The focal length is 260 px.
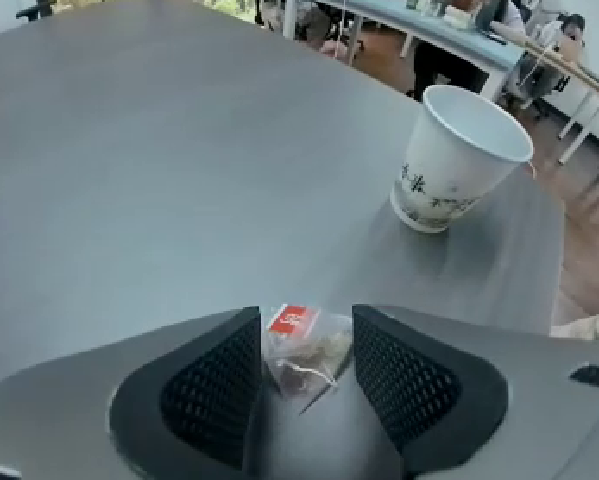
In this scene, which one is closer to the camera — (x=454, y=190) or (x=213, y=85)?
(x=454, y=190)

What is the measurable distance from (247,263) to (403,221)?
0.111 metres

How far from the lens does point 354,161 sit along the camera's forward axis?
0.209 m

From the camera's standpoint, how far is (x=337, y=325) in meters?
0.135

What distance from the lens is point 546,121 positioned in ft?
6.791

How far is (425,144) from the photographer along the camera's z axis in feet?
0.439

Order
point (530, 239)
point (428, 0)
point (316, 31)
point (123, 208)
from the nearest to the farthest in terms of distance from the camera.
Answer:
point (123, 208)
point (530, 239)
point (428, 0)
point (316, 31)

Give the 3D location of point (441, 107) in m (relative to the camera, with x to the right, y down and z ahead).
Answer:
(0.102, -0.090, 0.153)

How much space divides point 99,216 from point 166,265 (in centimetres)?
6.3

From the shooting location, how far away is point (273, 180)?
186 millimetres

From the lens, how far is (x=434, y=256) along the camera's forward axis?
0.166m

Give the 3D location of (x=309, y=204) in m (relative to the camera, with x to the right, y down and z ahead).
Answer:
(0.007, -0.024, 0.178)

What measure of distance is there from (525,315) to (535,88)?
335.3cm

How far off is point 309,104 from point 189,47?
9.31 inches

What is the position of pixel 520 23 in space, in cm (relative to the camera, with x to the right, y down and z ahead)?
(126.0, -113.5, 84.1)

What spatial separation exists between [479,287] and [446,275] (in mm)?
26

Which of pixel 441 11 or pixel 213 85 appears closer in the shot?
pixel 213 85

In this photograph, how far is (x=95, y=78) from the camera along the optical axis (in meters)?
0.235

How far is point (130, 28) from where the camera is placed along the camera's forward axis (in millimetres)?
343

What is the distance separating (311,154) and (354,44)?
1.999 meters

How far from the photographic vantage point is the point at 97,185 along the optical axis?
0.524 feet

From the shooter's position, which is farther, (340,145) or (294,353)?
(340,145)

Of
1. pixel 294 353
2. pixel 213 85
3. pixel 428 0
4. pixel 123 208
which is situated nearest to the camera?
pixel 294 353
